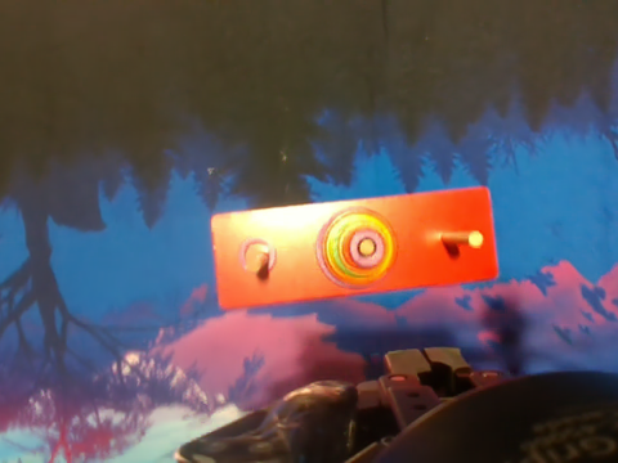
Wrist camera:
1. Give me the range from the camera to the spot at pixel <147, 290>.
375 mm
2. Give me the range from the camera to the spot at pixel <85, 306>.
374 mm
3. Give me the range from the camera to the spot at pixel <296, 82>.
380 mm
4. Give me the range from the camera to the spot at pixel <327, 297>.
373 mm
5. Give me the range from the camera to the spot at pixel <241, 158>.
378 mm
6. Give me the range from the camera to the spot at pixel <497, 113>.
382 mm
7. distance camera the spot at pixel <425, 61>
381 mm
